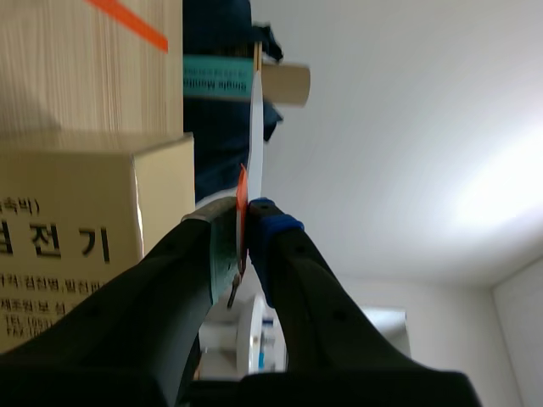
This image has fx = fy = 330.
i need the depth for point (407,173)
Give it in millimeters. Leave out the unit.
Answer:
1482
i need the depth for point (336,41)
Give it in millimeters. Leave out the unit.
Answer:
1019
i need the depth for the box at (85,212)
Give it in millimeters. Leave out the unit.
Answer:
173
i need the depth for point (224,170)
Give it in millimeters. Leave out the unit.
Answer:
661
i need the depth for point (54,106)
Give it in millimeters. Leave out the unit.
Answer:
252
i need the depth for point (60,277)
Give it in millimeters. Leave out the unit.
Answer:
185
